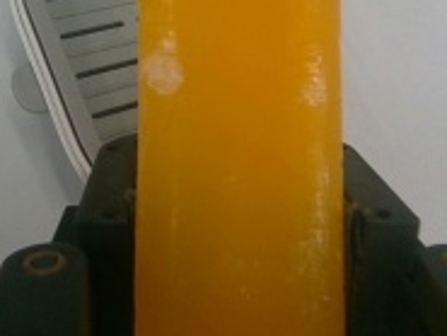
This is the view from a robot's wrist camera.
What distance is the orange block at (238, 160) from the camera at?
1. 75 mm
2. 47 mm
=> 1
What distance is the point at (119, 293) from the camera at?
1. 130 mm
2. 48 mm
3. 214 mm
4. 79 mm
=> 4
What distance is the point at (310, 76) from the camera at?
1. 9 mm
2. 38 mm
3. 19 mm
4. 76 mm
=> 4
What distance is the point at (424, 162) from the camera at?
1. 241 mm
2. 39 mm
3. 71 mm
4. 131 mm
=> 1
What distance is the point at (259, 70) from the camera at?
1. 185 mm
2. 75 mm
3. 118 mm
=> 2
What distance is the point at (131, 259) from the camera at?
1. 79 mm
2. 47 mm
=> 1
